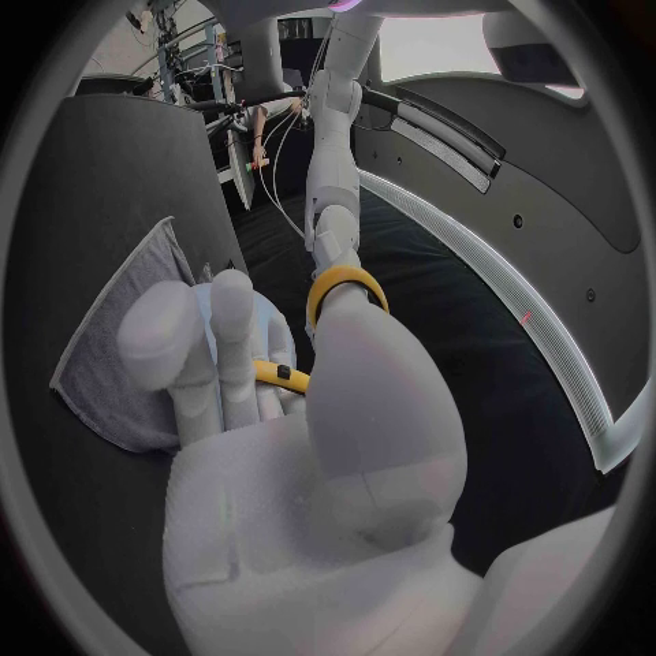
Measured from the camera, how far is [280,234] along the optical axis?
1.79 meters

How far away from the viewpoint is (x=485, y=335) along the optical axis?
90.6 centimetres

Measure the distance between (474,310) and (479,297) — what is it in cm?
16.0

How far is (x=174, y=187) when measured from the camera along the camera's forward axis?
0.851 feet

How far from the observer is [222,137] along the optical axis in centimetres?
116.7

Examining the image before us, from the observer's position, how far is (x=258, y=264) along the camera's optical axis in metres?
1.51

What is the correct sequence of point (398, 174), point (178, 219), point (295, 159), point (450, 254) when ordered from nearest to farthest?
1. point (178, 219)
2. point (450, 254)
3. point (398, 174)
4. point (295, 159)

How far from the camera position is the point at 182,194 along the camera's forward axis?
0.29 m

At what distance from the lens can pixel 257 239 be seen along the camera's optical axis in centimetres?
178.3

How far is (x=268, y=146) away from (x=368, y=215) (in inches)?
62.23

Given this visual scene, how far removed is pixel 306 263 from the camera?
1439 millimetres

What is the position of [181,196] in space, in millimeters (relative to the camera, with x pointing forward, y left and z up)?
(286, 304, 225)

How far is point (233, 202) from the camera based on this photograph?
2261 millimetres

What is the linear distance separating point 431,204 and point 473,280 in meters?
0.75

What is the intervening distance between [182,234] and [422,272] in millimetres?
1465

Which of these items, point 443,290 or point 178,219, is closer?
point 178,219

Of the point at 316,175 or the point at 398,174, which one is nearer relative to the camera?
the point at 316,175

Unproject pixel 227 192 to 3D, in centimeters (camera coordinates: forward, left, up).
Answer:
(212.7, 135.0, 152.7)

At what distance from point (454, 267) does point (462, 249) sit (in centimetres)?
16.4

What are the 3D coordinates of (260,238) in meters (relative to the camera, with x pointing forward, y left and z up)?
(1.802, 0.667, 0.753)

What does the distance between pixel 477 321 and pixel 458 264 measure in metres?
0.56

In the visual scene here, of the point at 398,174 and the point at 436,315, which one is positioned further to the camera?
the point at 398,174

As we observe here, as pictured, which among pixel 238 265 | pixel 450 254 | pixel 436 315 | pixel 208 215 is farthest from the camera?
pixel 450 254
